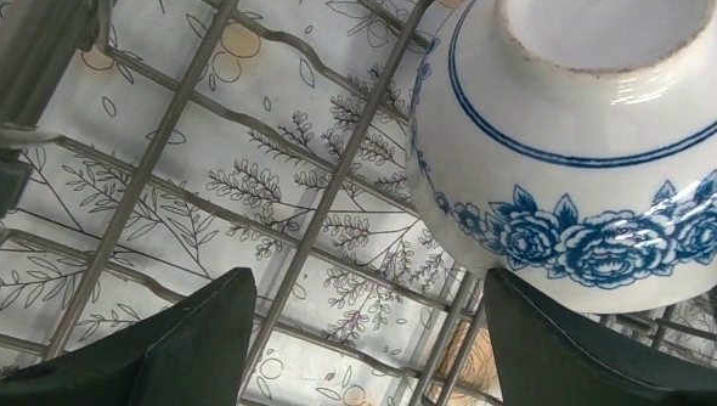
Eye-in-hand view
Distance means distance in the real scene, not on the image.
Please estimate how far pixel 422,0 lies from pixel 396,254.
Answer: approximately 9.7 cm
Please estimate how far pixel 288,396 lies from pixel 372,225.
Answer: approximately 7.0 cm
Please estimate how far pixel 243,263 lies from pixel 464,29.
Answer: approximately 10.3 cm
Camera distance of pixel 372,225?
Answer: approximately 19.7 cm
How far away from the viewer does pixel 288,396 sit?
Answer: approximately 19.1 cm
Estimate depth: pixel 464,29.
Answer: approximately 13.5 cm
